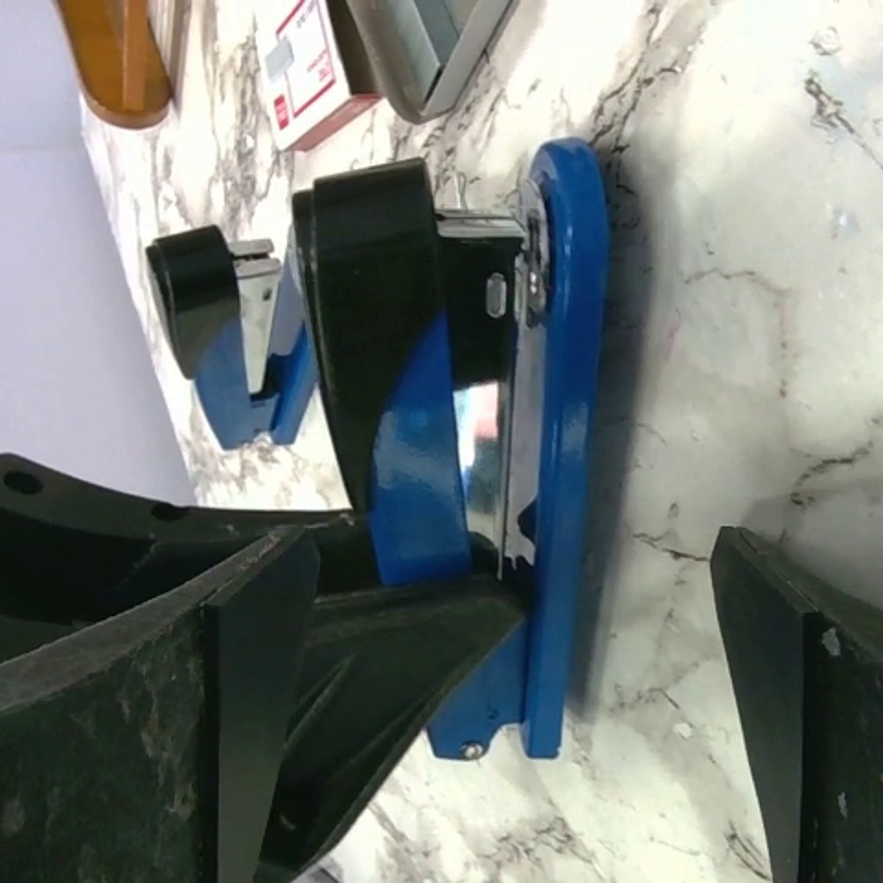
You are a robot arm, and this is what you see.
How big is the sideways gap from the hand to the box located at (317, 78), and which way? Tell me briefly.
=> Roughly 62 mm to the left for the box.
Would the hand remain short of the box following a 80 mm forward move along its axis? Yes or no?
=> Yes.
